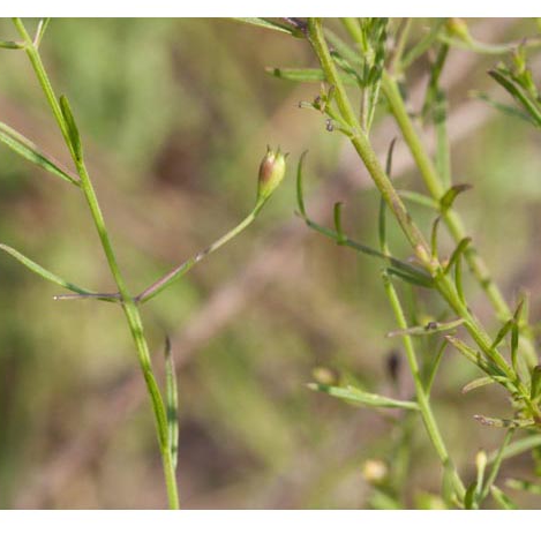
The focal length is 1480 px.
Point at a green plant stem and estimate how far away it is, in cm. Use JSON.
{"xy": [114, 271], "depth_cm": 19.3}
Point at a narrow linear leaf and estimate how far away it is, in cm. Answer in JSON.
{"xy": [172, 402], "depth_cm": 20.3}
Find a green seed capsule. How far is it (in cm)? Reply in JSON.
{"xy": [270, 173], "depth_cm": 19.7}
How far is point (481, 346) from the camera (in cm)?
19.5
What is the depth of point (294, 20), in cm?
19.3
